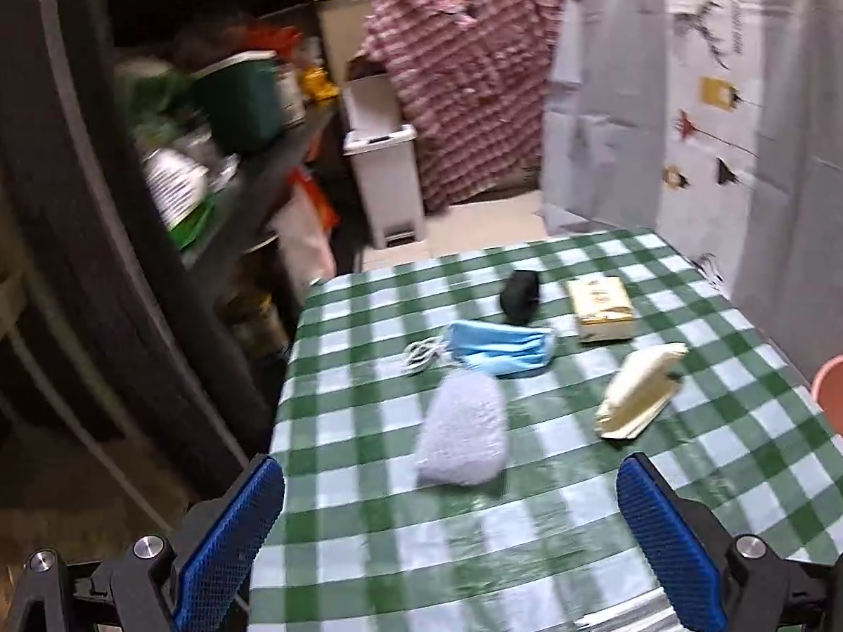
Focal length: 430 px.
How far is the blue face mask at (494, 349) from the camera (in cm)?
37.1
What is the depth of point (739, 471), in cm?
25.1
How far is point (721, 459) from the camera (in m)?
0.263
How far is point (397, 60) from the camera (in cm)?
104.6
